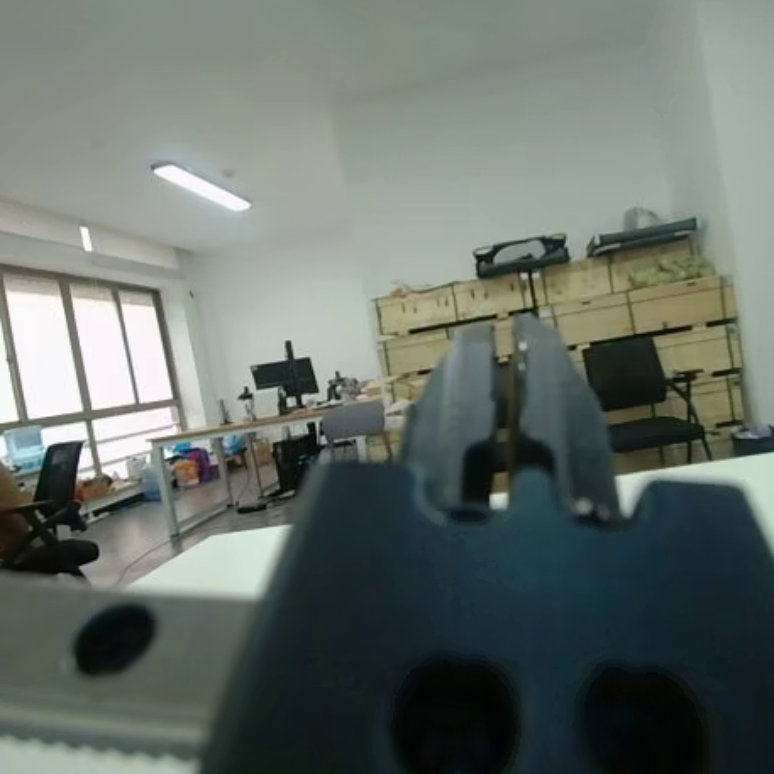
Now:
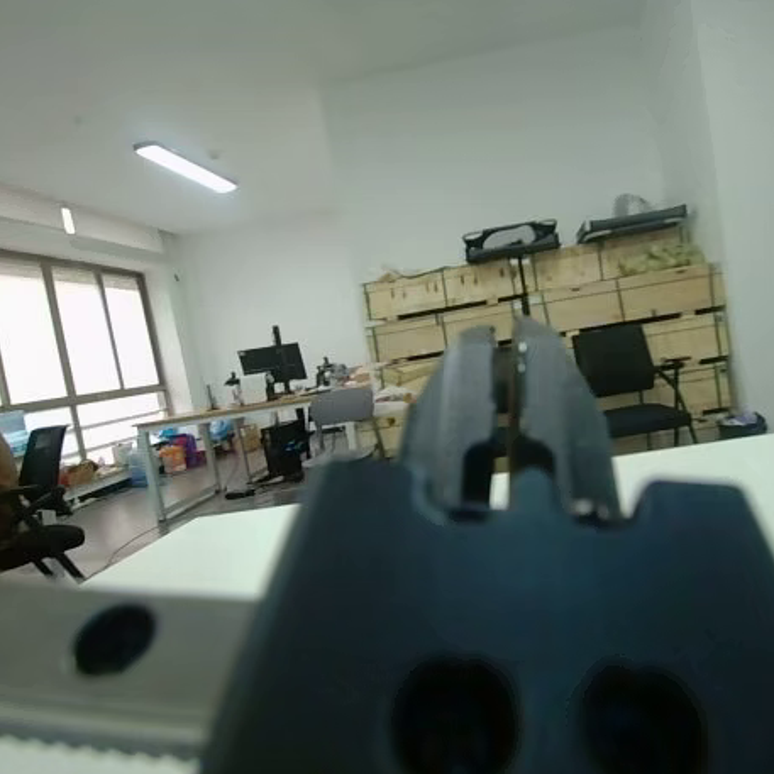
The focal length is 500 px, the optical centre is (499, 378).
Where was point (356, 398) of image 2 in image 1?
[367, 412]
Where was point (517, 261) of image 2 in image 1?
[527, 275]
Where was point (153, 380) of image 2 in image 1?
[167, 395]
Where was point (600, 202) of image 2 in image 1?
[610, 216]
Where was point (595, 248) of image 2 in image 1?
[605, 261]
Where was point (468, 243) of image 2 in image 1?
[478, 257]
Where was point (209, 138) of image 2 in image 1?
[224, 157]
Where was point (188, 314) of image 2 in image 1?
[203, 329]
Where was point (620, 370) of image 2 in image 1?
[632, 383]
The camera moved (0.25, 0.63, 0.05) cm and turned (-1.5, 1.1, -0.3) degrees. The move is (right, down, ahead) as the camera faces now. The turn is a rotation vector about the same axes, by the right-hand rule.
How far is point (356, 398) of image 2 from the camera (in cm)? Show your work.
In image 1: (367, 412)
Lens distortion: small
Corrected for the turn = (367, 412) rotated by (1.5, -1.1, 0.3) degrees = (357, 398)
Parallax in x = 357 - 356 = 1 px, too small to triangulate
Estimated depth ~ 311.7 cm
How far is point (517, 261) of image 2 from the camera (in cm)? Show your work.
In image 1: (527, 275)
Lens distortion: small
Corrected for the turn = (527, 275) rotated by (1.5, -1.1, 0.3) degrees = (518, 262)
Parallax in x = 518 - 517 = 1 px, too small to triangulate
Estimated depth ~ 353.6 cm
